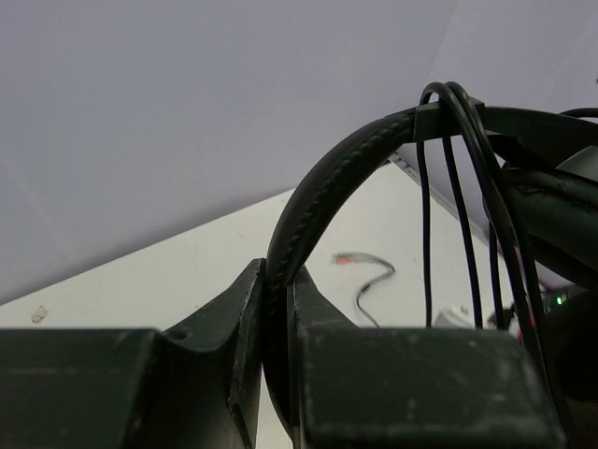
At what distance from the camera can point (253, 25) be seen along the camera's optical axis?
1.766 feet

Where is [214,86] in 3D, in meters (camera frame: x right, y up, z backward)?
(-0.122, 0.222, -0.574)

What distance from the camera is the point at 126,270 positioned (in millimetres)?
690

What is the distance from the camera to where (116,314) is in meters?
0.636

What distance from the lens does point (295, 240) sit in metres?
0.112

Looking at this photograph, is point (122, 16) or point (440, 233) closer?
point (122, 16)

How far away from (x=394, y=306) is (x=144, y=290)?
0.464 meters

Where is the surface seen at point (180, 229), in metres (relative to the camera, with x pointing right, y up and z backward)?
(-0.232, -0.003, -0.763)

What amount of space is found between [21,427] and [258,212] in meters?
0.776

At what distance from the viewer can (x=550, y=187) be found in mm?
121

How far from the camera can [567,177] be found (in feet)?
0.388

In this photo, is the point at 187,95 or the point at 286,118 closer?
the point at 187,95

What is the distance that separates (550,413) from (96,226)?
0.712m

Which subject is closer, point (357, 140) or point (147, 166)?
point (357, 140)

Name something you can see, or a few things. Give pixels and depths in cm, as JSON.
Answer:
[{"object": "headband", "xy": [327, 179], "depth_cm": 11.1}]

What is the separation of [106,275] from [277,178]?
39.4 cm

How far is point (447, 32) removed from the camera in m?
0.762

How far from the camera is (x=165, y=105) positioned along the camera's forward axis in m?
0.553
